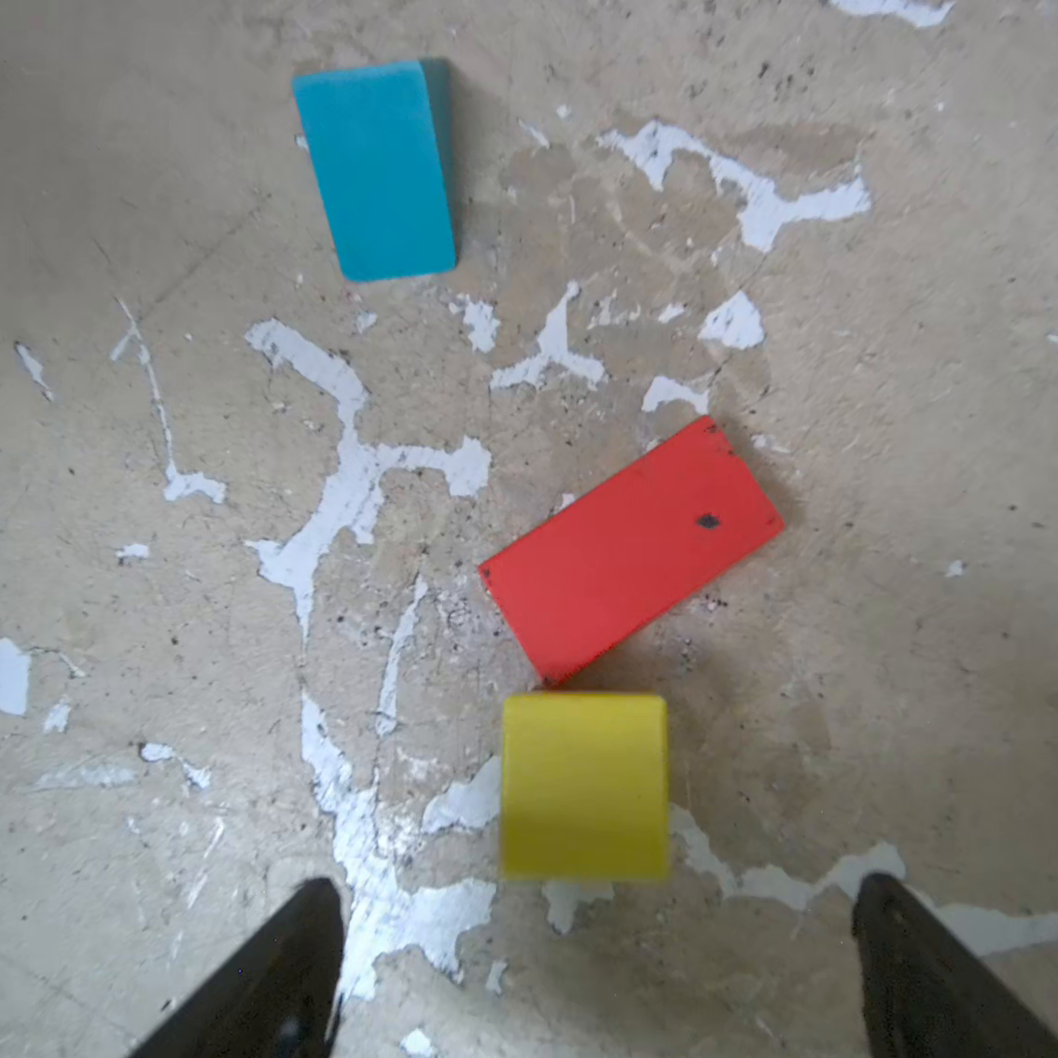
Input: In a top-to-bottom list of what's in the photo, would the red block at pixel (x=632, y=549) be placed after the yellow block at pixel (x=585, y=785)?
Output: No.
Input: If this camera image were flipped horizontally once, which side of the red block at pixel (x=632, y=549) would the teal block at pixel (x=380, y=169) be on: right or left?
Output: Right.
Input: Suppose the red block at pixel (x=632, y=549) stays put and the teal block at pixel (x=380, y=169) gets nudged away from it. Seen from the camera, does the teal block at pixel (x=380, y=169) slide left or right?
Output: Left.
